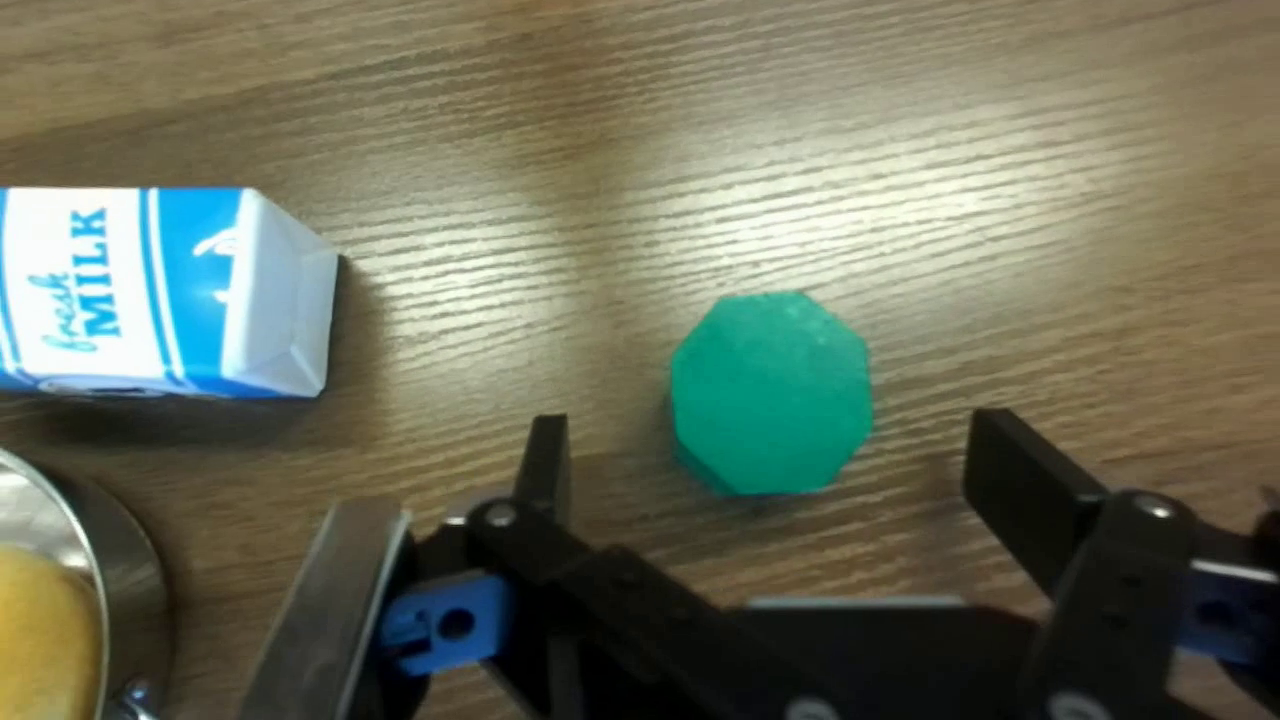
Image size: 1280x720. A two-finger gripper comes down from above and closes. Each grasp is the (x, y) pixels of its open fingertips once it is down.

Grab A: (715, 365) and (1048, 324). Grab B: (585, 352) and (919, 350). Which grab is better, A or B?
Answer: B

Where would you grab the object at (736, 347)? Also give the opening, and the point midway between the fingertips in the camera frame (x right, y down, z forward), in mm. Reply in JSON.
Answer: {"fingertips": [[655, 321], [857, 503]], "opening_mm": 61, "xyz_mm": [25, 11, 167]}

